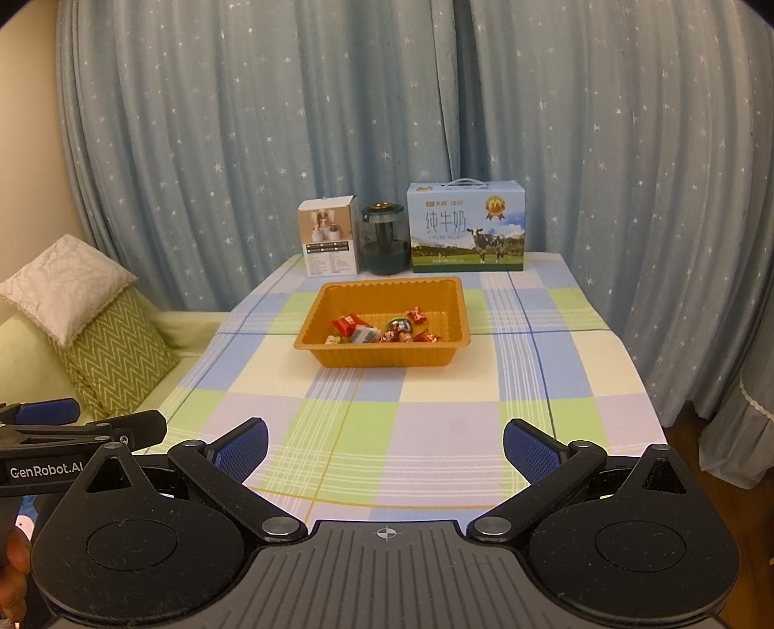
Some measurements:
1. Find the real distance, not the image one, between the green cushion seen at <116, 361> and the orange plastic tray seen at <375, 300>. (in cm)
About 96.4 cm apart.
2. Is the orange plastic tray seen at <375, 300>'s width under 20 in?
yes
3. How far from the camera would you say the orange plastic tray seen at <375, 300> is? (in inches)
Somewhere near 28.3 in.
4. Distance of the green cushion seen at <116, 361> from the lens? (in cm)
Approximately 99.6 cm.
